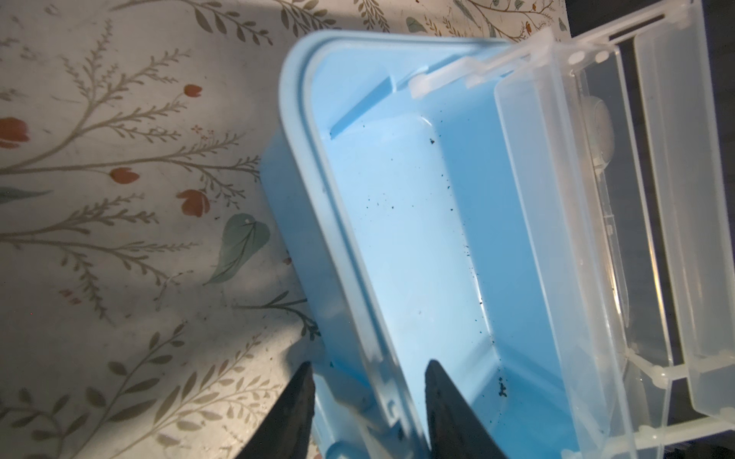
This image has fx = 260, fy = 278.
nearest to cam (pixel [212, 327]|pixel [502, 396]) = pixel [212, 327]
nearest to cam (pixel [484, 213]|pixel [128, 61]) = pixel [128, 61]
nearest to cam (pixel [133, 222]|pixel [309, 118]) = pixel [309, 118]
depth at pixel [468, 409] (meters) = 0.071
